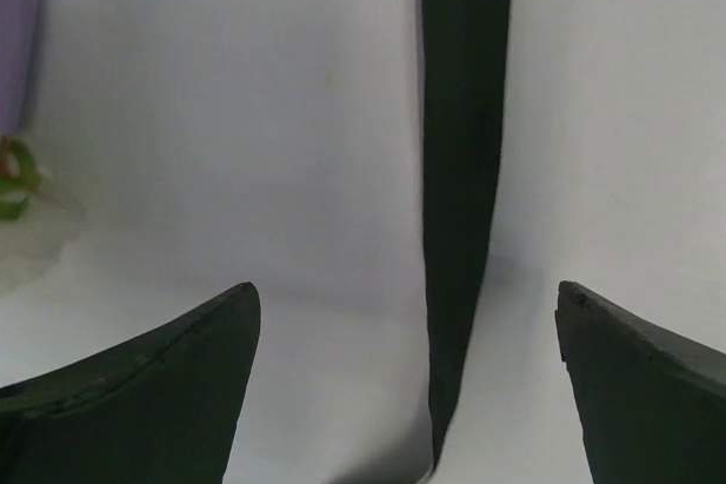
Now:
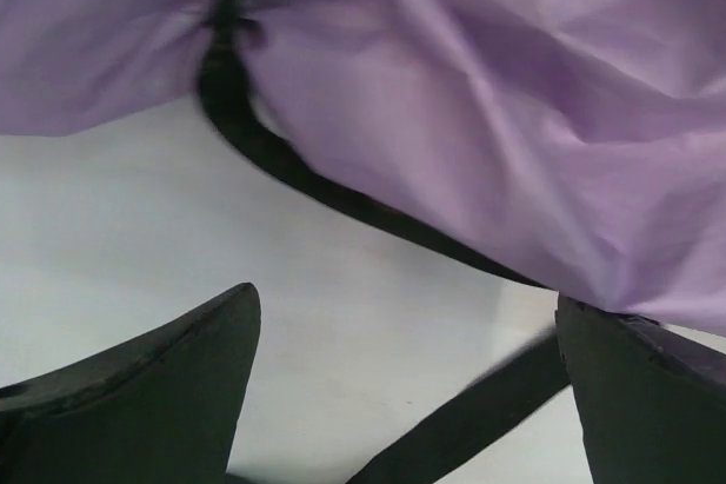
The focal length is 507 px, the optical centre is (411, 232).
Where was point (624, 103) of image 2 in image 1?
hidden
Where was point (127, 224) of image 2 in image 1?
hidden
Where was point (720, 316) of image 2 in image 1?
out of view
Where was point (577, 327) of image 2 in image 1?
on the gripper
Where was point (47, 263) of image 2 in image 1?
hidden
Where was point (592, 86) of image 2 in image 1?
hidden
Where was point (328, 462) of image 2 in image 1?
out of view
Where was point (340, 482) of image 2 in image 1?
out of view
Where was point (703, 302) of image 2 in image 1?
out of view
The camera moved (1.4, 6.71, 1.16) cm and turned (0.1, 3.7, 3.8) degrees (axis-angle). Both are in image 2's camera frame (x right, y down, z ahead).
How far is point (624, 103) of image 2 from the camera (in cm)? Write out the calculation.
In image 1: hidden, so can't triangulate
Estimated depth ~ 11.6 cm
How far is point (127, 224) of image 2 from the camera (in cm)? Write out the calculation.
In image 1: hidden, so can't triangulate
Estimated depth ~ 20.5 cm
